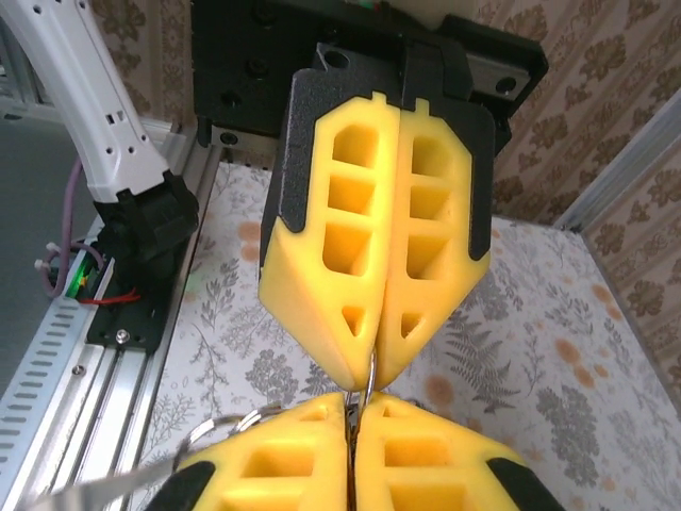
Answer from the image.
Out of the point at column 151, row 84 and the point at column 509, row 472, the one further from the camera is the point at column 151, row 84.
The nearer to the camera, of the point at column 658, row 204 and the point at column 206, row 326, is the point at column 206, row 326.
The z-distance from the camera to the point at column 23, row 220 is 50.3cm.
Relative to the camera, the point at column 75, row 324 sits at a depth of 44.1cm.
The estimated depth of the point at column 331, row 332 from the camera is 8.7cm.
